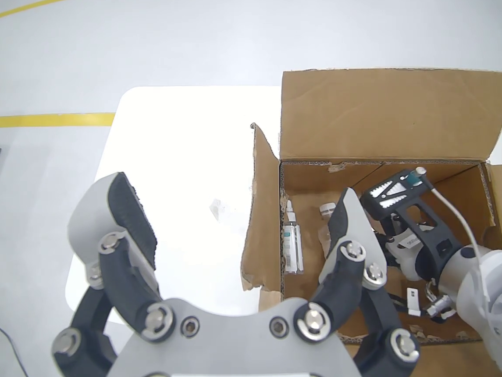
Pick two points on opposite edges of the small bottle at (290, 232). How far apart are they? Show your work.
Actual span: about 14.0 cm
Endpoints: (287, 201), (294, 274)
Span in the image = sqrt((294 - 287)^2 + (274 - 201)^2) = 73 px
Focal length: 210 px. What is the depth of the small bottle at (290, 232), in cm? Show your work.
Depth = focal length * actual span / span in the image = 210 * 14.0 / 73 = 40.3 cm
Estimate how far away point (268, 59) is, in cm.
133.6
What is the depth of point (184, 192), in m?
0.492
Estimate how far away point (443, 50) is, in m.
1.214
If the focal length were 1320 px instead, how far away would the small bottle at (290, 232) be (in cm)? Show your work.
Depth = focal length * actual span / span in the image = 1320 * 14.0 / 73 = 253.2 cm
